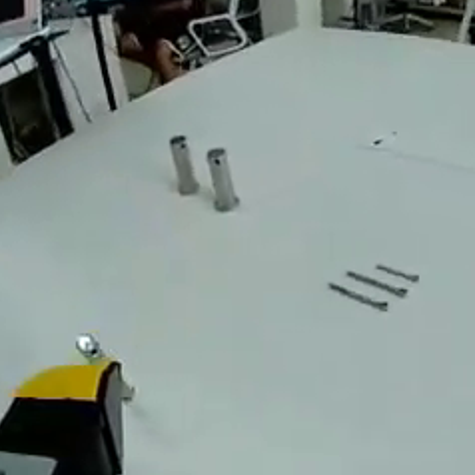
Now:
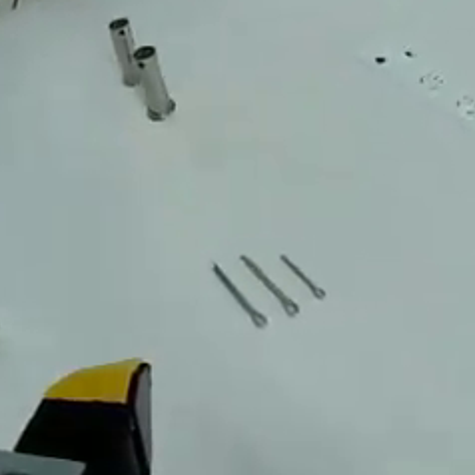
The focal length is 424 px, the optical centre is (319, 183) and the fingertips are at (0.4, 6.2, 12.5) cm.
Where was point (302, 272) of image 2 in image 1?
[395, 270]
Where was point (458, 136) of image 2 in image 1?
[451, 174]
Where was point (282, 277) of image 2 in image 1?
[384, 277]
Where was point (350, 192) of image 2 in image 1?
[399, 220]
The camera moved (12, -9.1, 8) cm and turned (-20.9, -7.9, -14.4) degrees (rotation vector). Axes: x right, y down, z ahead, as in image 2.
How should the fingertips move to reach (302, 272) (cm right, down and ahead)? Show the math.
Match in image 1: (395, 270)
Lens distortion: small
Corrected for the turn = (395, 270) rotated by (20.9, 7.9, 14.4) degrees = (450, 139)
Parallax in x = 450 - 302 = 148 px
Pixels from centre = 450 - 319 = 131 px
Depth = (focal length * move right - pixels from centre * move ahead) / parallax = (424 * 12 - 131 * 8) / 148 = (5088 - 1048) / 148 = 4040 / 148 = 27.3 cm
Right of the camera = (x - centre x) * depth / focal length = (302 - 319) * 27.3 / 424 = -1.1 cm
Down from the camera = (y - centre y) * depth / focal length = (272 - 183) * 27.3 / 424 = 5.7 cm
Offset = (right, down, depth) - fingertips = (-1.1, 5.7, 27.3) - (0.4, 6.2, 12.5) = (-1.5, -0.5, 14.8) cm
Between the fingers? no
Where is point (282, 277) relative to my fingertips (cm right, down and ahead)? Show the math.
Match in image 1: (384, 277)
Lens distortion: small
Corrected for the turn = (384, 277) rotated by (20.9, 7.9, 14.4) degrees = (437, 143)
Parallax in x = 437 - 282 = 155 px
Pixels from centre = 437 - 319 = 118 px
Depth = (focal length * move right - pixels from centre * move ahead) / parallax = (424 * 12 - 118 * 8) / 155 = (5088 - 944) / 155 = 4144 / 155 = 26.7 cm
Right of the camera = (x - centre x) * depth / focal length = (282 - 319) * 26.7 / 424 = -2.3 cm
Down from the camera = (y - centre y) * depth / focal length = (277 - 183) * 26.7 / 424 = 5.9 cm
Offset = (right, down, depth) - fingertips = (-2.3, 5.9, 26.7) - (0.4, 6.2, 12.5) = (-2.7, -0.3, 14.2) cm
Between the fingers? no
